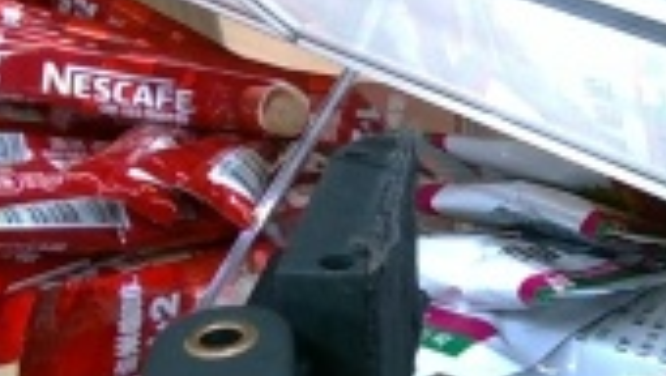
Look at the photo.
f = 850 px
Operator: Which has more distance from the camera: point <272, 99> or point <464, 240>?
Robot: point <272, 99>
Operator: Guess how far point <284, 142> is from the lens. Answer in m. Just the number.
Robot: 0.25
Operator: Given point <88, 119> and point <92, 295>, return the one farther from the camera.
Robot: point <88, 119>
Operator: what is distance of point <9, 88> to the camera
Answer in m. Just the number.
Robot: 0.24
